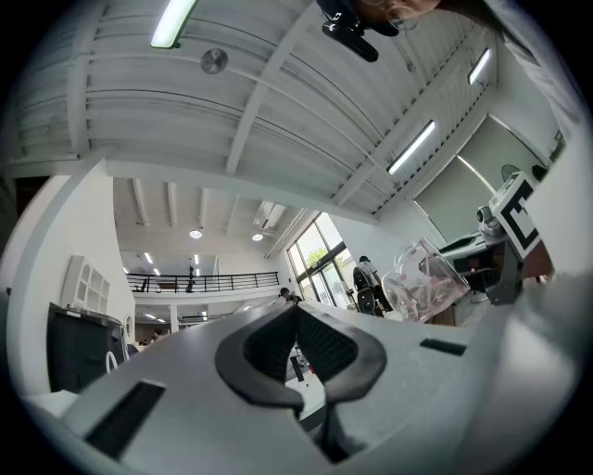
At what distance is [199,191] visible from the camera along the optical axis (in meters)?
4.89

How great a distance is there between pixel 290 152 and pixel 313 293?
18.864ft

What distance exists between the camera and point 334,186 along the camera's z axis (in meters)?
2.35

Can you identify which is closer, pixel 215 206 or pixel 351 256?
pixel 351 256

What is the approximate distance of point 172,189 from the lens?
416.2cm

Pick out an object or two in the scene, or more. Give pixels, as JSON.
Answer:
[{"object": "pitcher", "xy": [422, 283]}]

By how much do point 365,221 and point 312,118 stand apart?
2.71 metres

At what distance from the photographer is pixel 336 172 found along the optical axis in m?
2.08

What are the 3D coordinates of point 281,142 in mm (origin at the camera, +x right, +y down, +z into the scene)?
(-158, -1088, 1453)

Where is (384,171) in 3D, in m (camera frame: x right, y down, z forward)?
(1.483, -1.067, 1.968)

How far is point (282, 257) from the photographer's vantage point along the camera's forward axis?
7614 millimetres

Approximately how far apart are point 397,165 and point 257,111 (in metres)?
2.19

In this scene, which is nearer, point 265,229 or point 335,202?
point 335,202

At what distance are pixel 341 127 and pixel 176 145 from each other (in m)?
1.91

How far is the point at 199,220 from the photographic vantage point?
5.77m

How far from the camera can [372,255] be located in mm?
3685

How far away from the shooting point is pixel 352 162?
2.00 meters

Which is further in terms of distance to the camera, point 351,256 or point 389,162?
point 351,256
